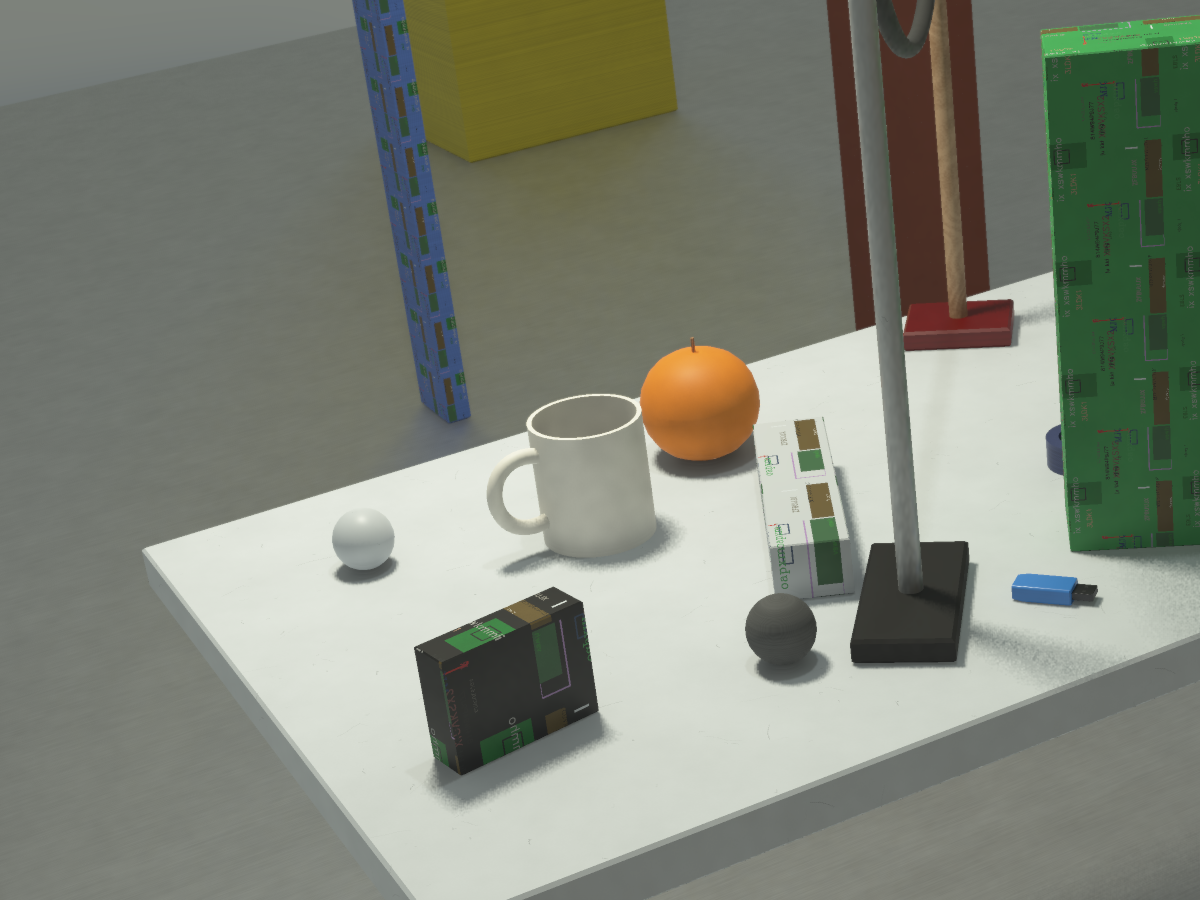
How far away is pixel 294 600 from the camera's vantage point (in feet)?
4.64

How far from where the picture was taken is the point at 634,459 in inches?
55.26

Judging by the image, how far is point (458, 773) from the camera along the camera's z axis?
46.98 inches

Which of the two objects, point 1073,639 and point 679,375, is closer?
point 1073,639

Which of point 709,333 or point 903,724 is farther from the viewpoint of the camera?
point 709,333

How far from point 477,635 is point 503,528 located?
22.8cm

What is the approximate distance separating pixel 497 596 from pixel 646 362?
6.650 feet

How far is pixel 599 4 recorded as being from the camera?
4.55m

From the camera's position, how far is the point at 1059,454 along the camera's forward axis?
4.698ft

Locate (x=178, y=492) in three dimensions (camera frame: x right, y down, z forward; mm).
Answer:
(-591, 60, 3163)

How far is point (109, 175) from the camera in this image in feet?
15.80

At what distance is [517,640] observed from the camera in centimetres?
119.0

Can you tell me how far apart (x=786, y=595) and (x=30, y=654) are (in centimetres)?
171.2

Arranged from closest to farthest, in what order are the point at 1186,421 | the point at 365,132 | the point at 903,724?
the point at 903,724 < the point at 1186,421 < the point at 365,132

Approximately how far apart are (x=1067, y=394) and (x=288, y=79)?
4346mm

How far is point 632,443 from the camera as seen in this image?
1399 mm

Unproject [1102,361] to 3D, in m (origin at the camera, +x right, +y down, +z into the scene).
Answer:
(0.287, -0.050, 1.287)
